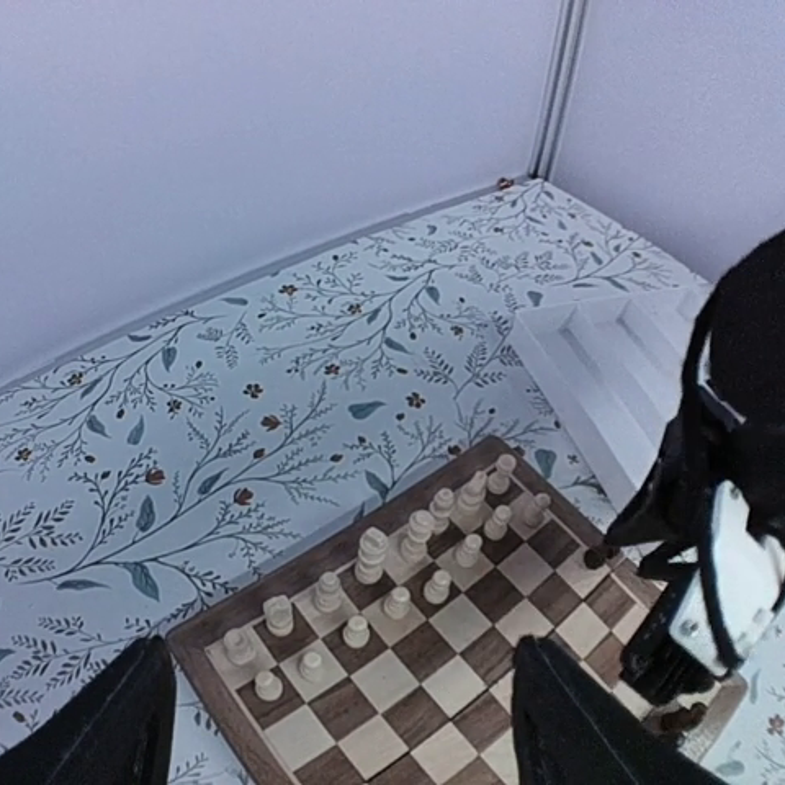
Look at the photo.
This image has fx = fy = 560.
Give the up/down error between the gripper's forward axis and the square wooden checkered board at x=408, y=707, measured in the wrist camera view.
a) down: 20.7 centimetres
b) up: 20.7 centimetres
a)

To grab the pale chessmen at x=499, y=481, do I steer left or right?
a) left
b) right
b)

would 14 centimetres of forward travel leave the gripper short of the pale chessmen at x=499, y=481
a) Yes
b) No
a)

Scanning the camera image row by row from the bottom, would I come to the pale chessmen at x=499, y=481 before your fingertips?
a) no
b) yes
a)

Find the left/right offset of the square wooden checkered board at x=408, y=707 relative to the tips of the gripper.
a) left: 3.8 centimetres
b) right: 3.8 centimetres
b)

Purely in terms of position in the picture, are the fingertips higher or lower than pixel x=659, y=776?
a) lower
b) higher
b)

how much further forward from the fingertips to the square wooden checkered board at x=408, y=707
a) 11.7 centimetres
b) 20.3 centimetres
a)

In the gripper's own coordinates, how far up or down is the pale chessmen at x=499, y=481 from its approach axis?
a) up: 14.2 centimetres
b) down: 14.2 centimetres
b)

